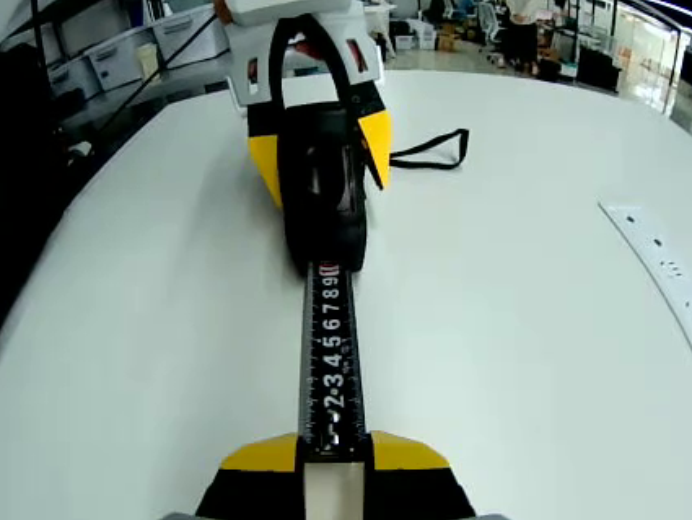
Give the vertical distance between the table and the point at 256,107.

It's 8 cm up.

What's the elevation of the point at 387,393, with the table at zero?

Its height is 0 cm.

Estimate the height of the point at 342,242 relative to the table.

It's 3 cm up.

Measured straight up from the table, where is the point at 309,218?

It's 4 cm up.

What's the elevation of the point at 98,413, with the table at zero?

It's 0 cm up.

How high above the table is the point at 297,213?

It's 4 cm up.

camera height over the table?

It's 15 cm up.

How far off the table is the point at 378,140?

Its height is 6 cm.

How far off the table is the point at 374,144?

It's 6 cm up.

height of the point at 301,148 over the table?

It's 7 cm up.

